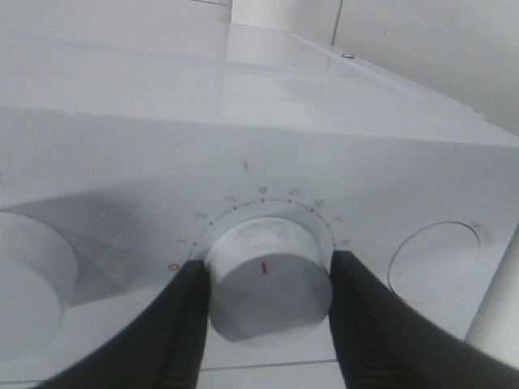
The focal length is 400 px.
How much is the width of the round button at [271, 293]?
To grasp the round button at [271, 293], the gripper must open about 32 millimeters.
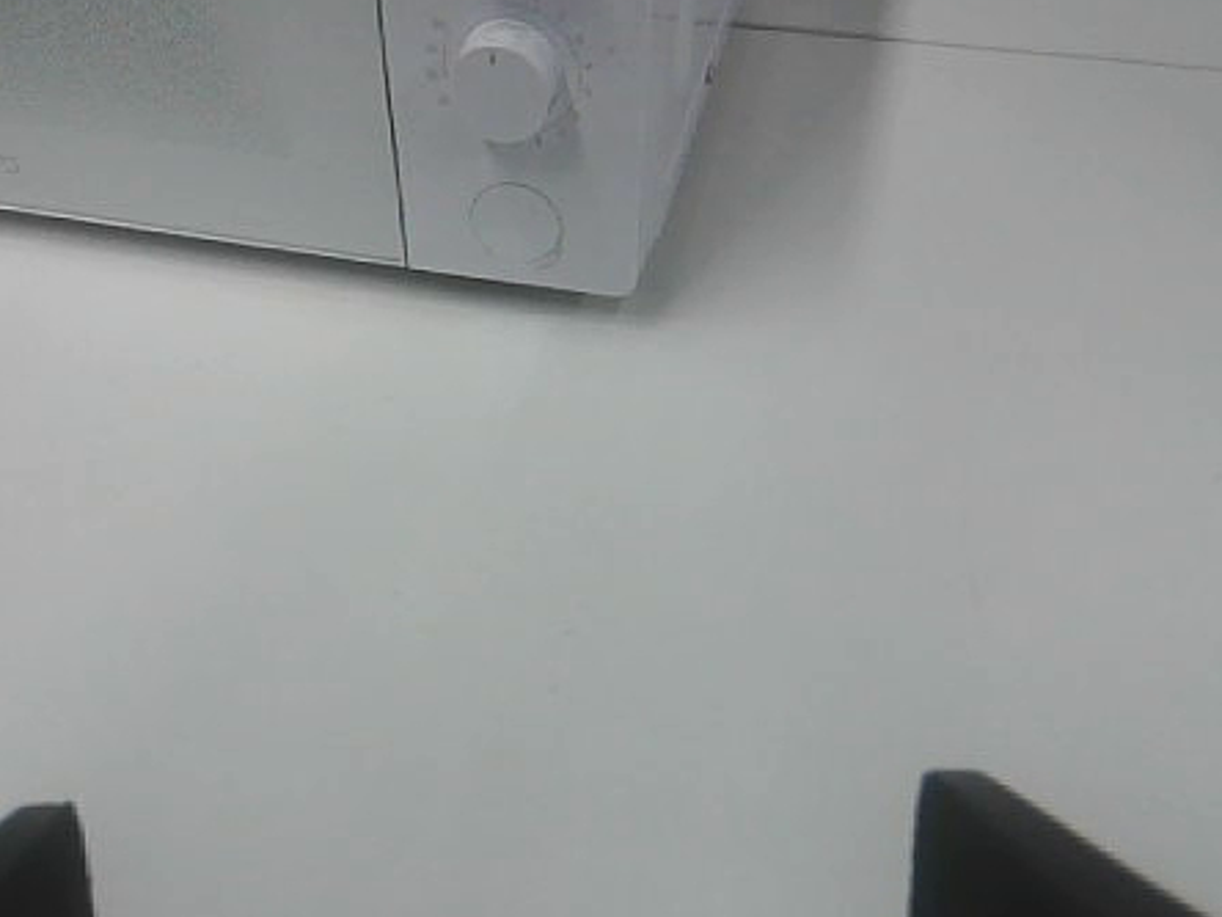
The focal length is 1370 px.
How much is the width of the timer knob at [510, 70]?
To grasp the timer knob at [510, 70], the gripper must open about 38 millimeters.
